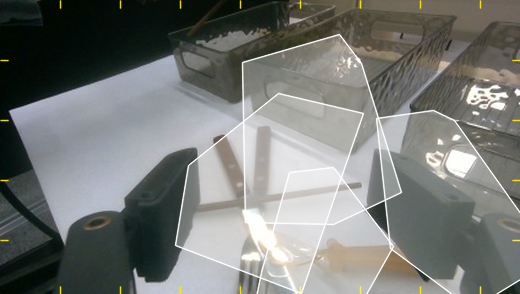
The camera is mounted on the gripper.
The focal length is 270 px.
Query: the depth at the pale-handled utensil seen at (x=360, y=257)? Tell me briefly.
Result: Estimated at 7.1 inches.
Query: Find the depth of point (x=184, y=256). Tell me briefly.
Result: About 8.1 inches.
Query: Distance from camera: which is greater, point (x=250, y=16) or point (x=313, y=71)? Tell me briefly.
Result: It would be point (x=250, y=16).
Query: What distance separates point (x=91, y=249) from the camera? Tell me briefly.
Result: The camera is 2.2 inches from point (x=91, y=249).
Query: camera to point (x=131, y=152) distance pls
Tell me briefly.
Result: About 12.6 inches from the camera.
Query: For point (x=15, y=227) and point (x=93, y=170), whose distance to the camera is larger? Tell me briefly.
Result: Point (x=15, y=227) is deeper.
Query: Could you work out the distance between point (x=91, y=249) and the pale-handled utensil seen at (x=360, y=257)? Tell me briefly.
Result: That's roughly 6.7 inches.
